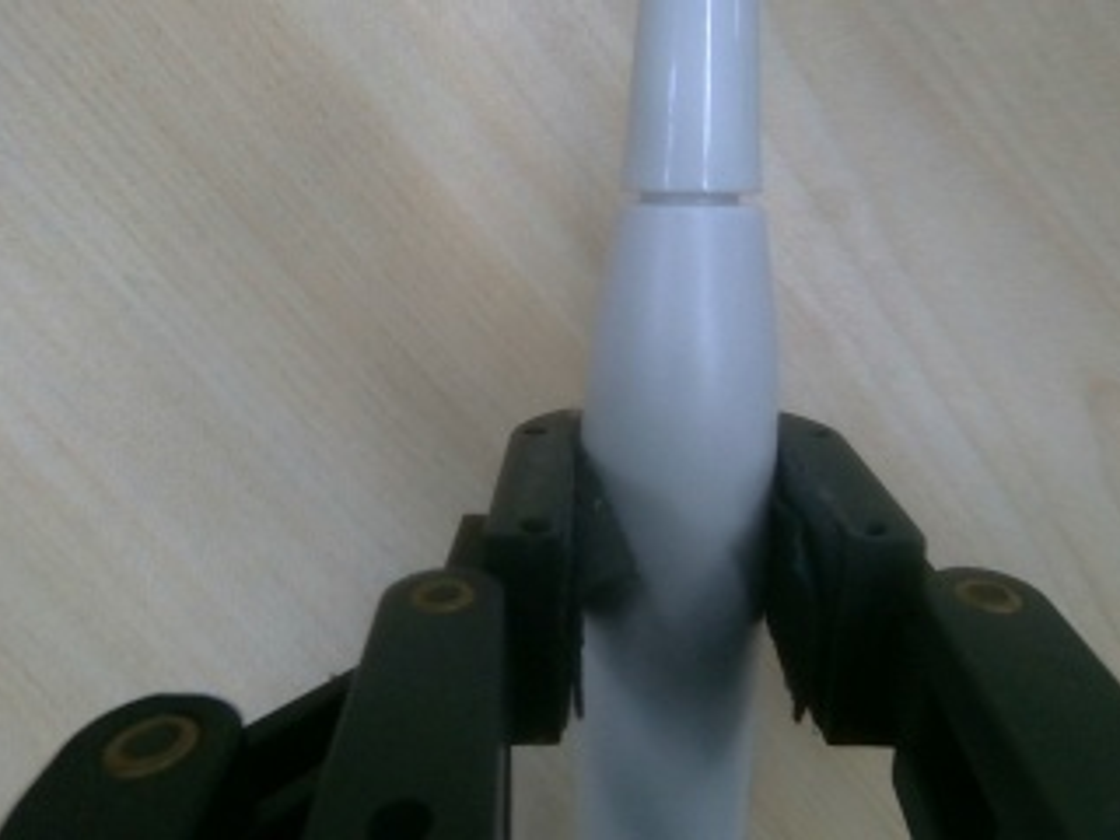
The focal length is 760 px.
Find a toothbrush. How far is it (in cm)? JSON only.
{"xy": [684, 372], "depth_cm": 7.7}
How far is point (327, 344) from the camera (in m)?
0.13
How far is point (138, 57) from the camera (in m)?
0.12
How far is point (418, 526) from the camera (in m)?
0.13
